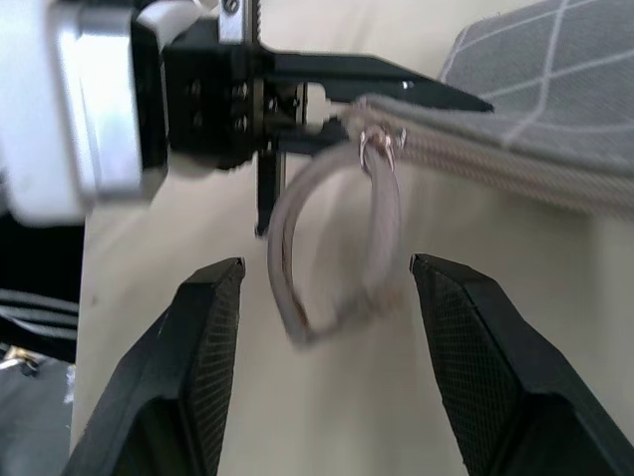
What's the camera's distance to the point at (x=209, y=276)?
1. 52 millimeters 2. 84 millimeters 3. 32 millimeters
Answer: 2
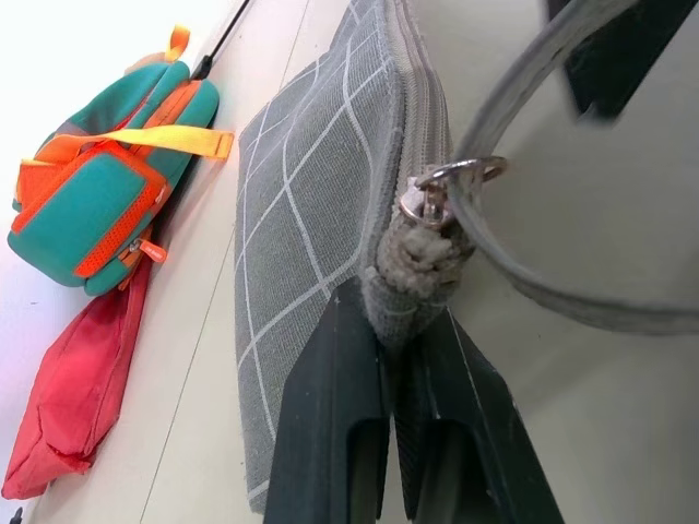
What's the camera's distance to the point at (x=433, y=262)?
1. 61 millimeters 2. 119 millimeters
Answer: 1
